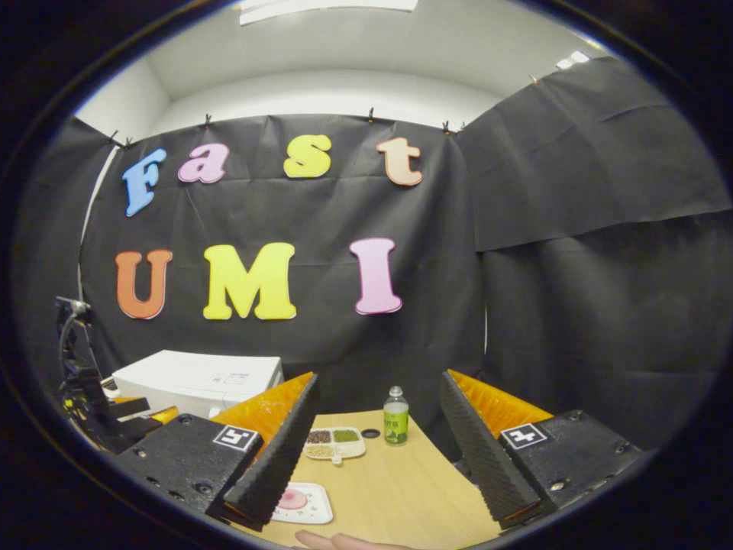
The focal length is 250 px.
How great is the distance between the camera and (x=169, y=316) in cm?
72.5

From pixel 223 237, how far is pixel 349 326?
2.064 feet

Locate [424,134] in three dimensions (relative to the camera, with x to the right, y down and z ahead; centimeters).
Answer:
(30.0, -83.3, 105.6)

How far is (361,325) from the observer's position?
2.945ft

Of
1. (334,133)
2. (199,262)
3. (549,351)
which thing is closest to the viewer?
(549,351)

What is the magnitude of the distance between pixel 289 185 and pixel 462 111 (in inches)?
49.03

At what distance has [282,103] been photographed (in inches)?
35.59

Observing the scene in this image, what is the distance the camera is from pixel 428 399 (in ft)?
3.016

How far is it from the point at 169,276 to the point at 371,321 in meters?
0.843

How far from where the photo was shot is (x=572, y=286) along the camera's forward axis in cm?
54.7

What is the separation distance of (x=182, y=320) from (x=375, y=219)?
0.908 metres

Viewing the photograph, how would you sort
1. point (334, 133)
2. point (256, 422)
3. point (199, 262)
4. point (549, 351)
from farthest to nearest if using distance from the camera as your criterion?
1. point (334, 133)
2. point (199, 262)
3. point (549, 351)
4. point (256, 422)

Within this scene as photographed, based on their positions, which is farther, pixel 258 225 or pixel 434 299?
pixel 434 299

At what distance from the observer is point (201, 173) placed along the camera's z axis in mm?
796

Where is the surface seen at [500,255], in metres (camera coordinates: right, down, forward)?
(0.544, -0.093, 0.884)

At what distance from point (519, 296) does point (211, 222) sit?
123.0 centimetres

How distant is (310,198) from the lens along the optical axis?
2.997 ft

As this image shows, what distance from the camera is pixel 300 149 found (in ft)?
3.009

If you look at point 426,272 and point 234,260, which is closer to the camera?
point 234,260

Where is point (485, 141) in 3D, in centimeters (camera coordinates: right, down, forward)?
(54.3, -69.9, 86.7)

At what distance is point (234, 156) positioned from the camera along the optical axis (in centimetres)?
83.9

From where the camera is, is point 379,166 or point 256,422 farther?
point 379,166

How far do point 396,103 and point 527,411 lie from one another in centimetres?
155.0
